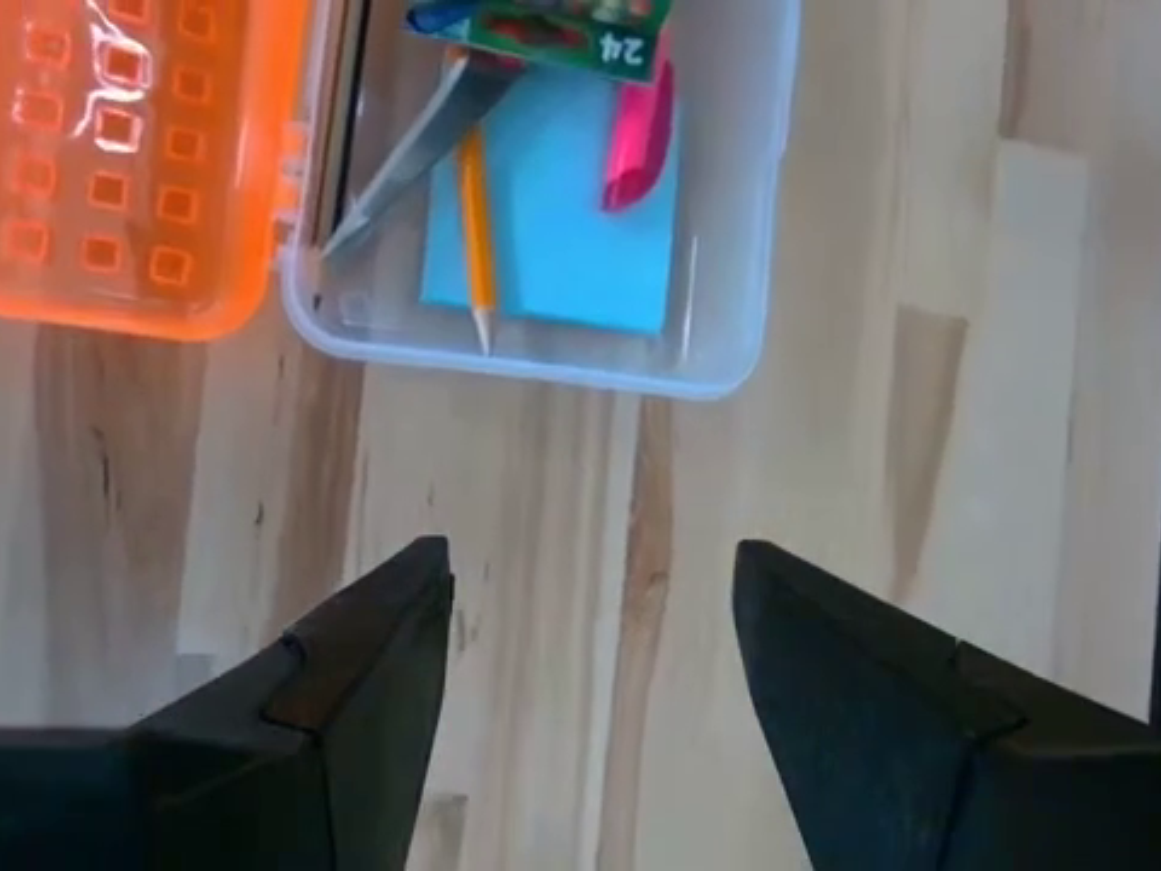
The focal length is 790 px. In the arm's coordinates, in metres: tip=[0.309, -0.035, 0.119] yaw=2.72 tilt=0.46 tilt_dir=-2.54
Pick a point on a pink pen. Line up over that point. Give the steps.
Pink pen: at (644, 100)
Where the gripper would land: (462, 522)
Gap right in the image: about 0.054 m
Gap up in the image: about 0.128 m
Image right, in the arm's axes = (cos(yaw), sin(yaw)) = (cos(2.72), sin(2.72)) = (-0.912, 0.409)
Image up, in the arm's axes = (-sin(yaw), cos(yaw)) = (-0.409, -0.912)
Move = gap right * image right + gap up * image up = 0.054 * (-0.912, 0.409) + 0.128 * (-0.409, -0.912) = (-0.102, -0.095) m
New position = tip + move = (0.309, -0.035) + (-0.102, -0.095) = (0.207, -0.130) m
Length of the move = sqrt((-0.102)^2 + (-0.095)^2) = 0.139 m
Lined up already (within 0.02 m)? 0.139 >= 0.02, so no
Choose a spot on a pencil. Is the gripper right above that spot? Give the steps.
Pencil: at (472, 160)
Where the gripper would land: (462, 522)
Gap right in the image: about 0.001 m
Gap up in the image: about 0.107 m
Image right, in the arm's axes = (cos(yaw), sin(yaw)) = (cos(2.72), sin(2.72)) = (-0.912, 0.409)
Image up, in the arm's axes = (-sin(yaw), cos(yaw)) = (-0.409, -0.912)
Move = gap right * image right + gap up * image up = 0.001 * (-0.912, 0.409) + 0.107 * (-0.409, -0.912) = (-0.045, -0.097) m
New position = tip + move = (0.309, -0.035) + (-0.045, -0.097) = (0.264, -0.132) m
Length of the move = sqrt((-0.045)^2 + (-0.097)^2) = 0.107 m
Lined up (within 0.02 m)? 0.107 >= 0.02, so no
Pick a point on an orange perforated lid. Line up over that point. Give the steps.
Orange perforated lid: at (22, 146)
Where the gripper would land: (462, 522)
Gap right in the image: about -0.120 m
Gap up in the image: about 0.103 m
Image right, in the arm's axes = (cos(yaw), sin(yaw)) = (cos(2.72), sin(2.72)) = (-0.912, 0.409)
Image up, in the arm's axes = (-sin(yaw), cos(yaw)) = (-0.409, -0.912)
Move = gap right * image right + gap up * image up = -0.120 * (-0.912, 0.409) + 0.103 * (-0.409, -0.912) = (0.067, -0.143) m
New position = tip + move = (0.309, -0.035) + (0.067, -0.143) = (0.376, -0.178) m
Length of the move = sqrt(0.067^2 + (-0.143)^2) = 0.158 m
Lined up already (within 0.02 m)? 0.158 >= 0.02, so no
